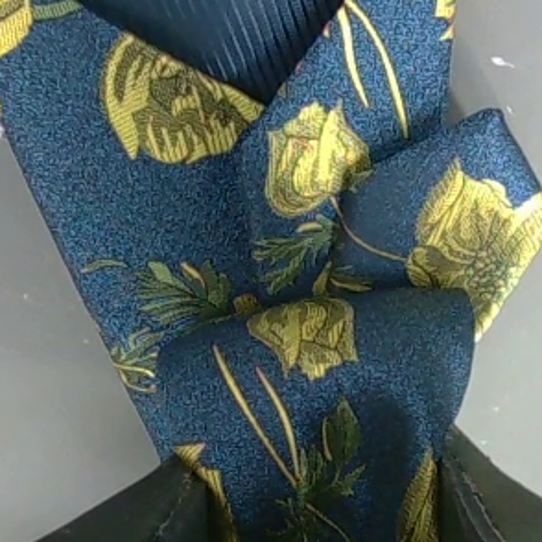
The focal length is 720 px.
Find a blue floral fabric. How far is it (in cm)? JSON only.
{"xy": [292, 264], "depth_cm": 12.2}
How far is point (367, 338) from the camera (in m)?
0.114
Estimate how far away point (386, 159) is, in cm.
11.4
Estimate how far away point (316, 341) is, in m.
0.114
